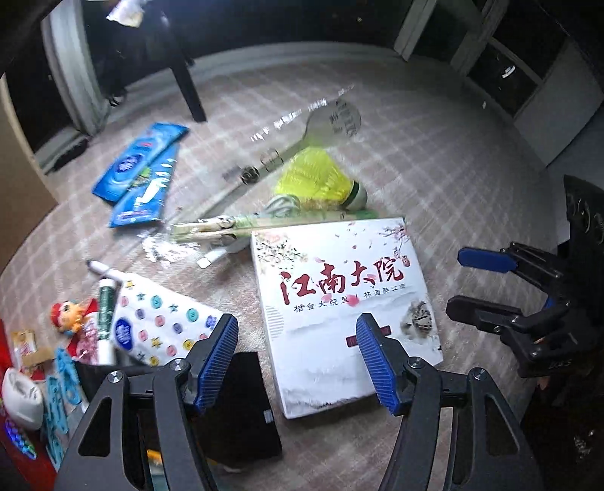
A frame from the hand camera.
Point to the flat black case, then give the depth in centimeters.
(x=245, y=408), 13 cm
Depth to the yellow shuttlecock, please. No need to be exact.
19 cm
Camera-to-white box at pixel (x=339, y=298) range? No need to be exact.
14 cm
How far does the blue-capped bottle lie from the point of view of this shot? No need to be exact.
not visible
